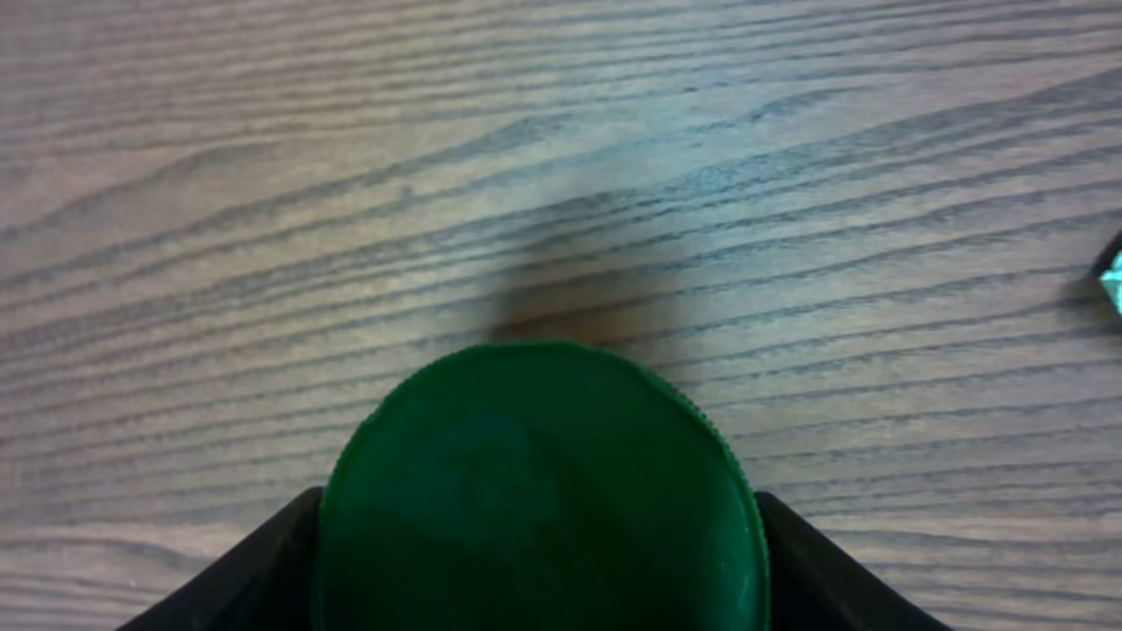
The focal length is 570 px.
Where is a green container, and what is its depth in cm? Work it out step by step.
Position in the image: (539, 507)
Endpoints: (328, 486), (747, 486)
Apparent size = 747 - 328 = 419 px
True size ≈ 5.7 cm
Depth = focal length · true size / apparent size = 570 · 5.7 / 419 = 7.8 cm
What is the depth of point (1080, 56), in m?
0.15
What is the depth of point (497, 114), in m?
0.16
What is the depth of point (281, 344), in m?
0.17
